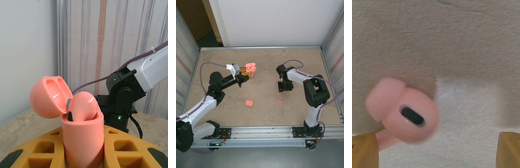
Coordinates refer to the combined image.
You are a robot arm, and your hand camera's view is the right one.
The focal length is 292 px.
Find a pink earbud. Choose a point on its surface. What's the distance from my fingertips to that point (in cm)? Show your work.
Where the fingertips would meet: at (438, 147), depth ≈ 9.4 cm
Pink earbud: at (402, 117), depth ≈ 8.1 cm
Forward = object depth − fingertip depth = 8.1 − 9.4 = -1.3 cm
Right of the fingertips ≈ -1.0 cm
Down from the fingertips ≈ -1.3 cm
Distance = √(forward² + right² + down²) = √((-1.3)² + (-1.0)² + (-1.3)²) = 2.1 cm
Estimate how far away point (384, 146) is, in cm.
9.7
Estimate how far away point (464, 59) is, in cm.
8.9
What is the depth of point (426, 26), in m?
0.08
